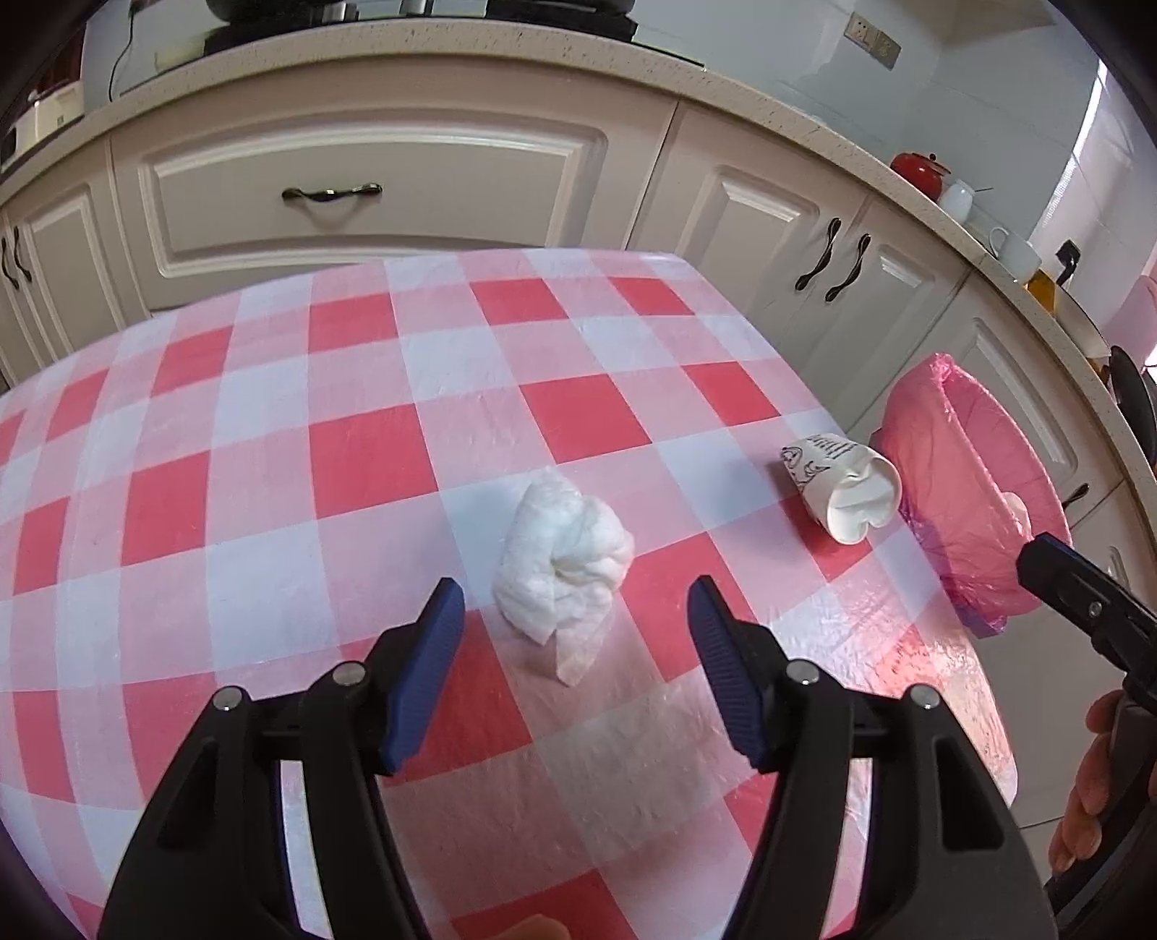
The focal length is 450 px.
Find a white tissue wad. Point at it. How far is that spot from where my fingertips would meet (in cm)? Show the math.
Where the fingertips would meet: at (575, 592), depth ≈ 13.1 cm
White tissue wad: at (568, 553), depth ≈ 14.7 cm
Ahead = object depth - fingertip depth = 14.7 - 13.1 = 1.6 cm
Right of the fingertips ≈ -0.2 cm
Down from the fingertips ≈ -0.9 cm
Total distance = sqrt(ahead^2 + right^2 + down^2) = sqrt(1.6^2 + (-0.2)^2 + (-0.9)^2) = 1.8 cm
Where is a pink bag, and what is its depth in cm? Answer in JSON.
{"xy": [958, 452], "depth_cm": 22.4}
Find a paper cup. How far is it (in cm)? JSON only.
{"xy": [850, 487], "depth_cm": 19.5}
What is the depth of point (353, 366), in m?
0.22
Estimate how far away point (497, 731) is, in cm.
13.8
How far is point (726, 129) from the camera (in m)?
0.36
